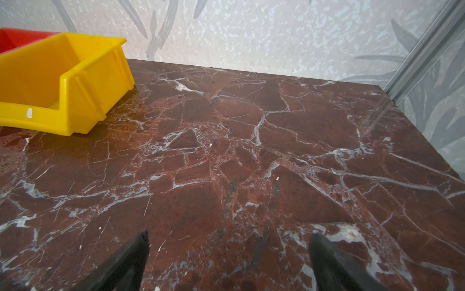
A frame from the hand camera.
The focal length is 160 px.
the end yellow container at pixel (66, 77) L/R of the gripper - Left
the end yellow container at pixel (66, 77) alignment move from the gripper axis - Left by 18.8 centimeters and up by 6.9 centimeters
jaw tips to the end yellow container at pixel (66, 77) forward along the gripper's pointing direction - 15.0 centimeters
